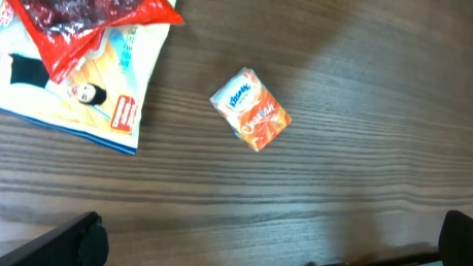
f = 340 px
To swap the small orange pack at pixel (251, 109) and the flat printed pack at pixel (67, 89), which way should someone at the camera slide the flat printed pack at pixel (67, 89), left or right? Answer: Right.
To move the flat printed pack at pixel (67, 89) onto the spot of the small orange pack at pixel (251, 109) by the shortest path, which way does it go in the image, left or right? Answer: Right.
